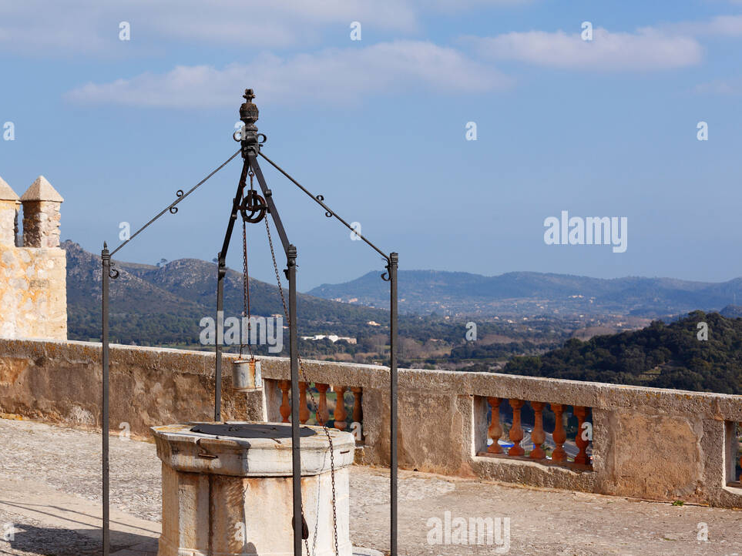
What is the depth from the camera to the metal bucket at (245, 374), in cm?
596.5
